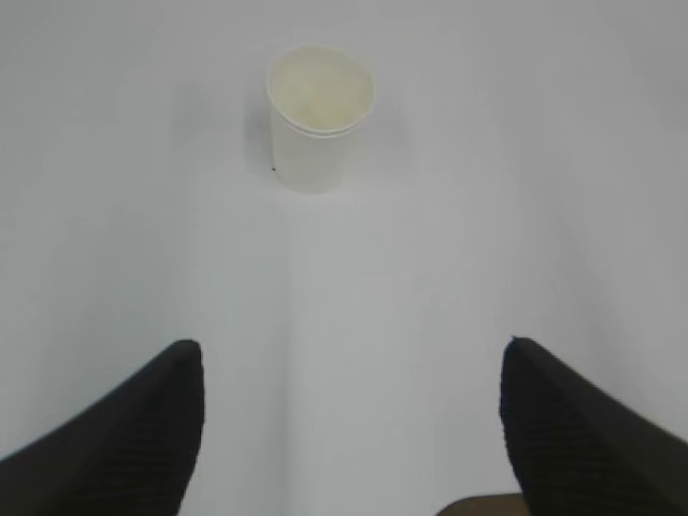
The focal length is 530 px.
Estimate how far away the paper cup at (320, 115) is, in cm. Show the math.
Physical size ≈ 9.9 cm
Edge pixels: (320, 47), (320, 191)
Size in the image = 191 − 47 = 144 px
Depth = focal length × physical size ÷ size in the image = 530 × 9.9 ÷ 144 = 36.4 cm
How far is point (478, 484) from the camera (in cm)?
31.7
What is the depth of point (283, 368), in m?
0.330
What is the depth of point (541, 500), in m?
0.094
